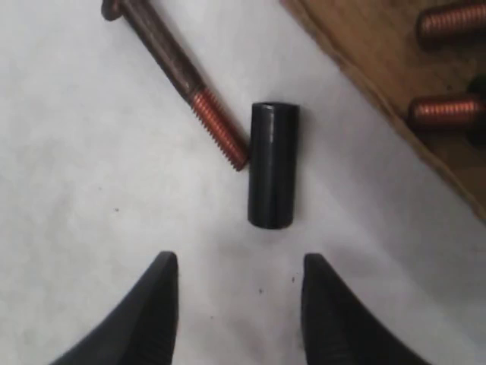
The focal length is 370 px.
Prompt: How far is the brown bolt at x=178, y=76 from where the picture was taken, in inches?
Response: 5.2

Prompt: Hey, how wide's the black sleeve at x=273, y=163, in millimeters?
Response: 16

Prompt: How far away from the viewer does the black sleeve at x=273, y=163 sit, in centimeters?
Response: 12.5

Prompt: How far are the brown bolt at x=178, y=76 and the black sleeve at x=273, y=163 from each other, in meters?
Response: 0.046

